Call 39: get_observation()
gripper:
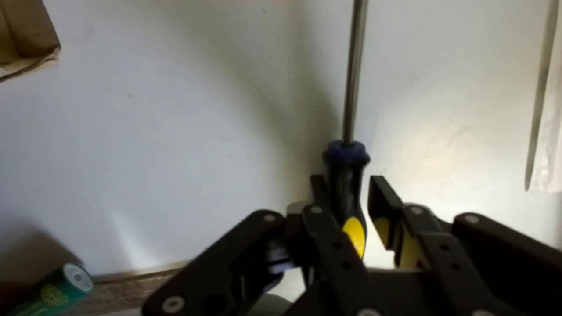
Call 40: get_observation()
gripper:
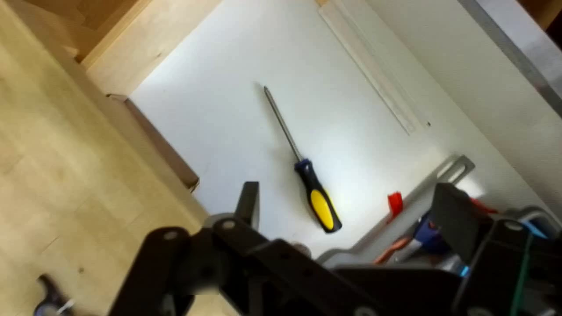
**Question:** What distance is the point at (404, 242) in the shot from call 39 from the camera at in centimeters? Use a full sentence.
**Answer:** From where the picture was taken, the point at (404, 242) in the shot from call 39 is about 10.4 cm away.

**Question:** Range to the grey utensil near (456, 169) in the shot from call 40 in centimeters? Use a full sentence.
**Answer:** The depth of the grey utensil near (456, 169) in the shot from call 40 is 37.0 cm.

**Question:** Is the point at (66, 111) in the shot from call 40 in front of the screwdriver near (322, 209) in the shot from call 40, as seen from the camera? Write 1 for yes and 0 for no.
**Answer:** 1

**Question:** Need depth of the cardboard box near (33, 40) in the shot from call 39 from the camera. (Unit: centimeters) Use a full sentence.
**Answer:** Relative to the camera, the cardboard box near (33, 40) in the shot from call 39 sits at a depth of 16.2 cm.

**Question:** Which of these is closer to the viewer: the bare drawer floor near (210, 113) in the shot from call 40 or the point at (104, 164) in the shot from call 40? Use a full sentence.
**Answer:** In the depth comparison of the bare drawer floor near (210, 113) in the shot from call 40 and the point at (104, 164) in the shot from call 40, the closer one is the point at (104, 164) in the shot from call 40.

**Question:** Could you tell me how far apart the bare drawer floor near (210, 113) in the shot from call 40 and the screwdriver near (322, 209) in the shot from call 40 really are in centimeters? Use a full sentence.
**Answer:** The Euclidean distance from the bare drawer floor near (210, 113) in the shot from call 40 to the screwdriver near (322, 209) in the shot from call 40 measures 18.4 cm.

